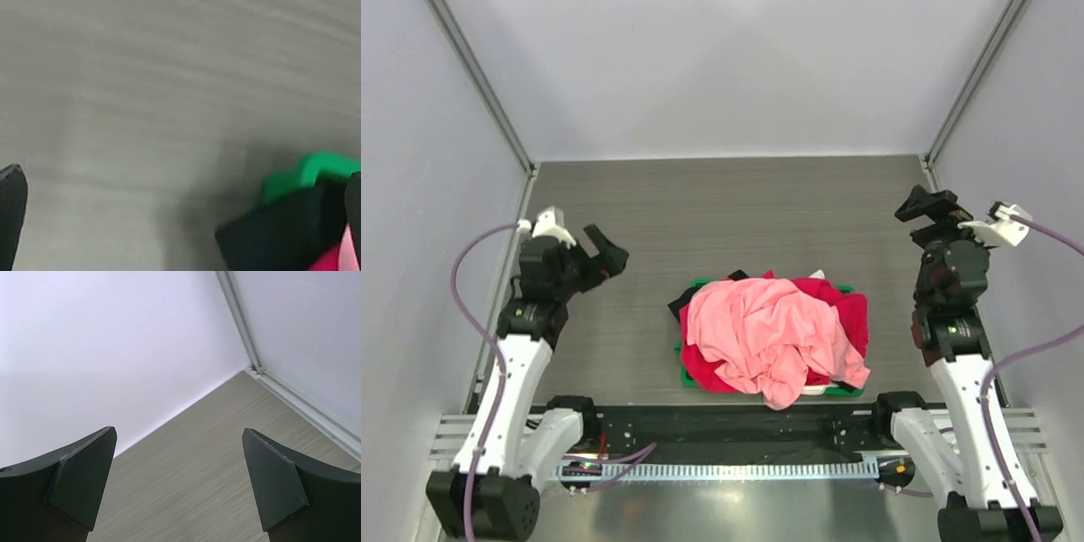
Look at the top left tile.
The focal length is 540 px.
Q: What's farther from the viewpoint: the spot at column 325, row 8 or the spot at column 183, row 224?
A) the spot at column 183, row 224
B) the spot at column 325, row 8
A: B
Q: what depth is the spot at column 173, row 161 at
A) 720 mm
B) 95 mm
C) 367 mm
D) 187 mm
A: C
Q: Tell me: the spot at column 240, row 238 or the spot at column 174, row 5, which is nearer the camera?
A) the spot at column 240, row 238
B) the spot at column 174, row 5
A: A
Q: How far apart, point to point, are the spot at column 325, row 8 and the spot at column 183, row 224?
A) 481 mm
B) 323 mm
C) 217 mm
D) 717 mm
A: C
Q: For this image, determine the depth of the spot at column 37, row 11.
A) 330 mm
B) 517 mm
A: A
Q: Tell me how far it is between the spot at column 240, row 238 and the spot at column 173, row 161.
A) 147 mm
B) 73 mm
A: B
Q: what is distance between the spot at column 37, row 11 and the spot at column 174, row 5
A) 96 mm
B) 23 mm
C) 37 mm
D) 60 mm
A: A
Q: Camera-to-spot at column 160, row 130 range?
A) 1504 mm
B) 740 mm
C) 364 mm
A: C
